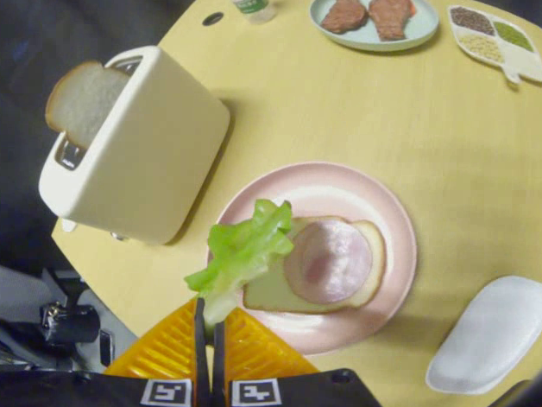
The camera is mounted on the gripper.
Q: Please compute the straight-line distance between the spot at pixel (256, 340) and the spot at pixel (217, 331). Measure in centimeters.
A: That's roughly 2 cm.
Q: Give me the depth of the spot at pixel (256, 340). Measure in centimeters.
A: Roughly 10 cm from the viewpoint.
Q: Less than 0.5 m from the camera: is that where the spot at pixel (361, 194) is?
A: Yes.
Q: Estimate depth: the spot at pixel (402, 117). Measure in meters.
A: Around 0.28 m.
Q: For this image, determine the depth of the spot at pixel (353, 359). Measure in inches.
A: About 9 in from the camera.
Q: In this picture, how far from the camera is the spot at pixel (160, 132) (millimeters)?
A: Depth: 265 mm.
